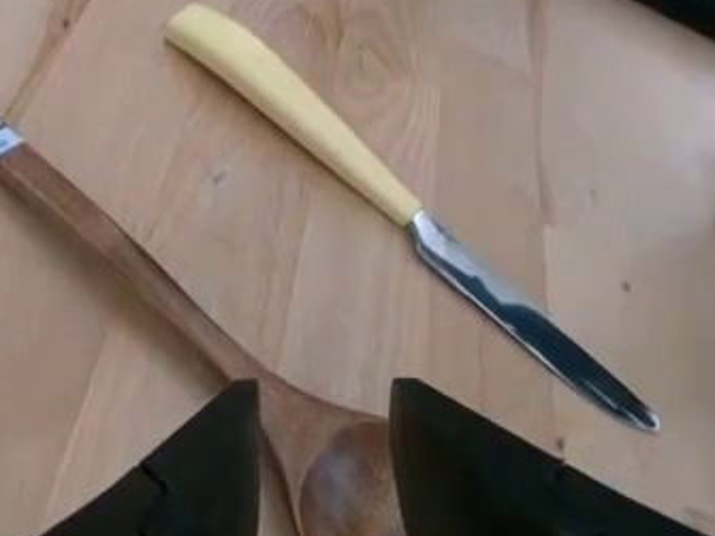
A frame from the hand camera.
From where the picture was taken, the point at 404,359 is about 21 centimeters away.
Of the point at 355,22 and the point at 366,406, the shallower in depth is the point at 366,406.
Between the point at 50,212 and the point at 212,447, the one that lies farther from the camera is the point at 50,212.
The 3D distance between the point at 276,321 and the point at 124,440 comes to 6 centimeters.
